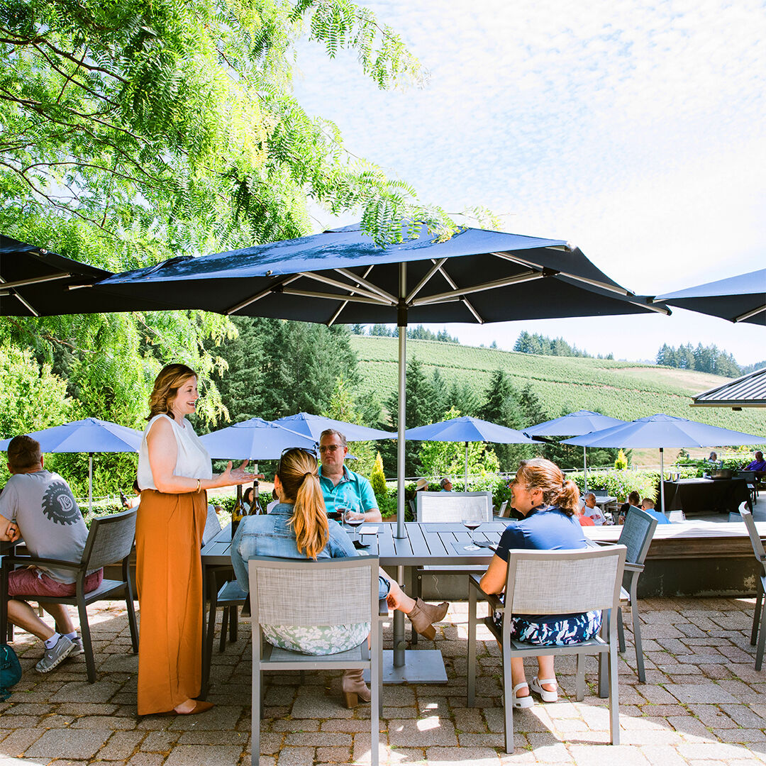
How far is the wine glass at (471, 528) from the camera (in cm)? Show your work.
Edges: (472, 519), (473, 549)
True span ≈ 18.1 cm
Span in the image = √((473 - 472)² + (549 - 519)²) = 30 px
Focal length ≈ 650 px
Distance from the camera = focal length · true span / span in the image = 650 · 18.1 / 30 = 392.2 cm
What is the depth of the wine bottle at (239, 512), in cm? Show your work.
Edges: (241, 485), (231, 537)
True span ≈ 37.0 cm
Span in the image = √((241 - 231)² + (537 - 485)²) = 53 px
Distance from the camera = focal length · true span / span in the image = 650 · 37.0 / 53 = 453.8 cm
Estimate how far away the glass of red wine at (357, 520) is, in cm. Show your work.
Edges: (354, 511), (354, 532)
True span ≈ 12.8 cm
Span in the image = 532 - 511 = 21 px
Distance from the camera = focal length · true span / span in the image = 650 · 12.8 / 21 = 396.2 cm
